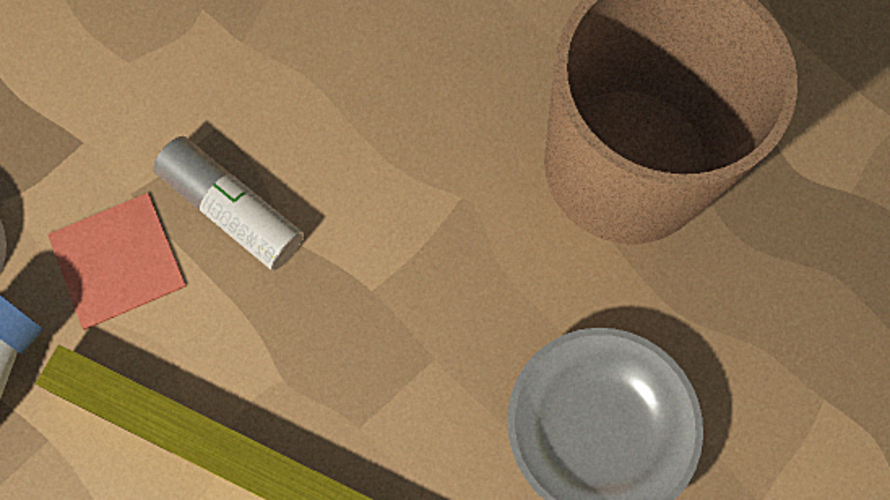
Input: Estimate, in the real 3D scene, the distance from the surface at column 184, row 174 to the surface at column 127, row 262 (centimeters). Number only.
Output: 4.6
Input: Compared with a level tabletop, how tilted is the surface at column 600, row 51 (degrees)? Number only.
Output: 86
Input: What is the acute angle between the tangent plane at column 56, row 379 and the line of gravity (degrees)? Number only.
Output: 90
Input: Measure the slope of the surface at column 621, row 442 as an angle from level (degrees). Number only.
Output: 0
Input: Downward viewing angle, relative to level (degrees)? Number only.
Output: 73
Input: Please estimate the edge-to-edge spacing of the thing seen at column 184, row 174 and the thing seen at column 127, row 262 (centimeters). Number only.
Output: 1.0
